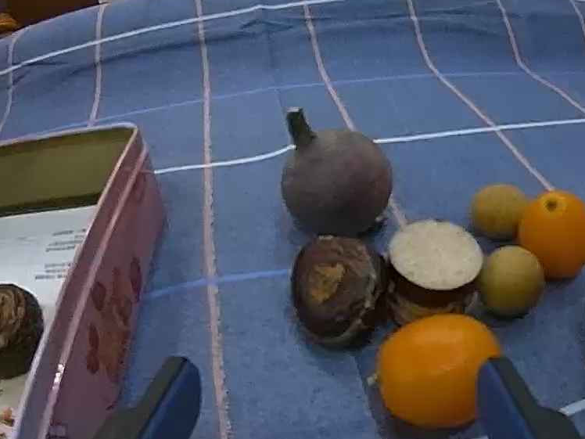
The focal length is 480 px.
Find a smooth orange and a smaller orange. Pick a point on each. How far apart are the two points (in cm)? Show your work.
Smooth orange: at (429, 361), depth ≈ 13.1 cm
Smaller orange: at (555, 226), depth ≈ 17.3 cm
Offset across the image ≈ 7.1 cm
Depth offset = 17.3 - 13.1 = 4.2 cm
Straight-line distance = sqrt(offset across the image^2 + depth offset^2) = sqrt(7.1^2 + 4.2^2) = 8.2 cm
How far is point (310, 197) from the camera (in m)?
0.192
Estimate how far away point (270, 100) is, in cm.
31.9
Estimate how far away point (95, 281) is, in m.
0.144
